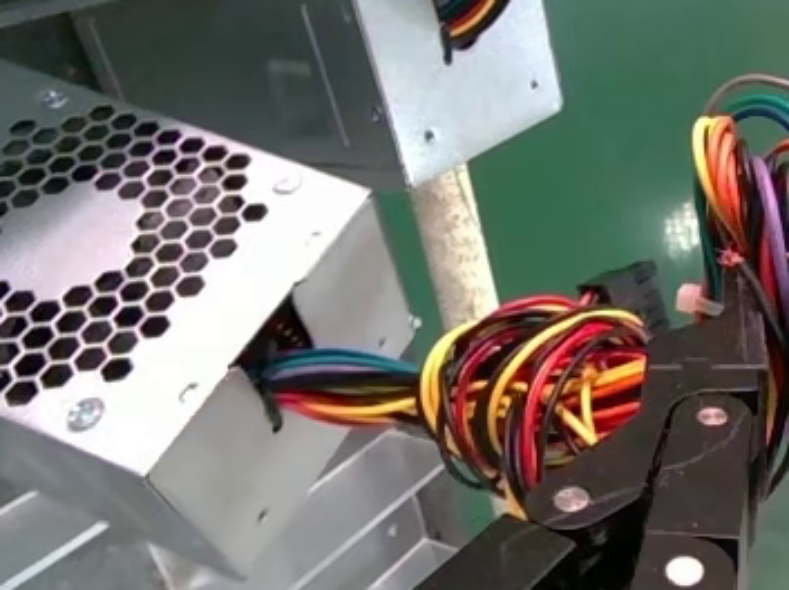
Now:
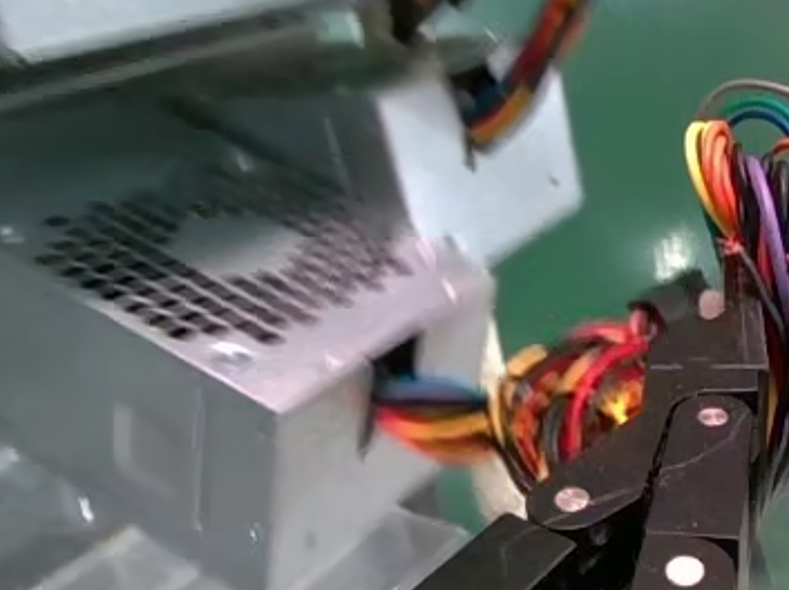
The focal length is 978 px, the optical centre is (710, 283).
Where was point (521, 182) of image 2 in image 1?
[501, 80]
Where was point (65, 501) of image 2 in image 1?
hidden
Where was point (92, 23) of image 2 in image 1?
out of view
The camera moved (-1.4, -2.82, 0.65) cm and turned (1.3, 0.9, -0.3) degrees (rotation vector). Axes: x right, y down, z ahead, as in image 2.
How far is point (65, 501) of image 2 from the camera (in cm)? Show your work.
In image 1: hidden, so can't triangulate
Depth by eye: about 36.4 cm
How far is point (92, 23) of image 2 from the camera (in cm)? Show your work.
In image 1: out of view, so can't triangulate
Depth by eye: about 20.9 cm
